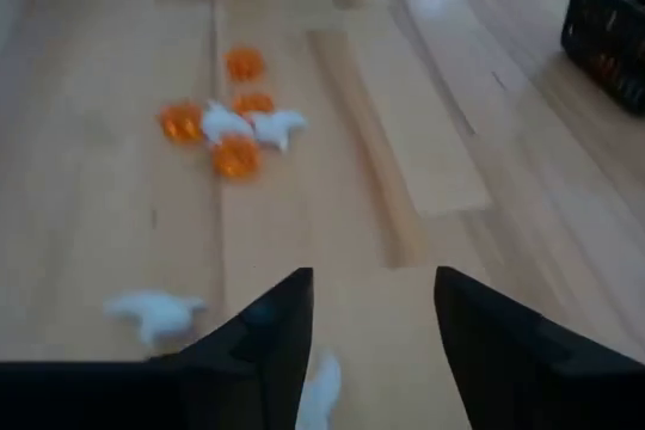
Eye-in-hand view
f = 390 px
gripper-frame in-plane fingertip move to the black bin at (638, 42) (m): right 0.16; up 0.07
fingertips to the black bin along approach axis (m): 0.15
